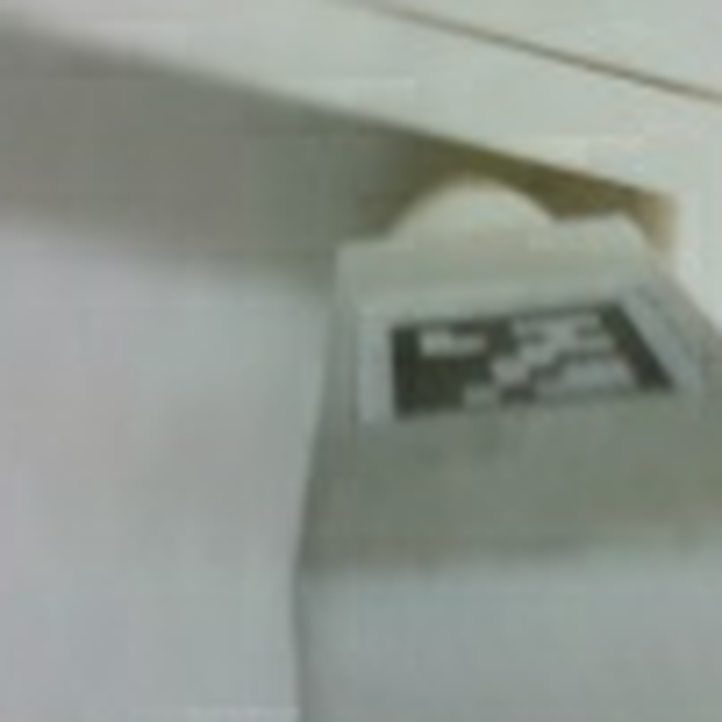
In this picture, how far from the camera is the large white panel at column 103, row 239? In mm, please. 148 mm
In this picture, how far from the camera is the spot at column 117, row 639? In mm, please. 152 mm
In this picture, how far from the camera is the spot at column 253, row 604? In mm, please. 151 mm
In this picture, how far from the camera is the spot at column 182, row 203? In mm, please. 147 mm
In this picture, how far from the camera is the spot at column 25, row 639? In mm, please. 153 mm
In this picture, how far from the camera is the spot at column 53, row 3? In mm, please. 121 mm
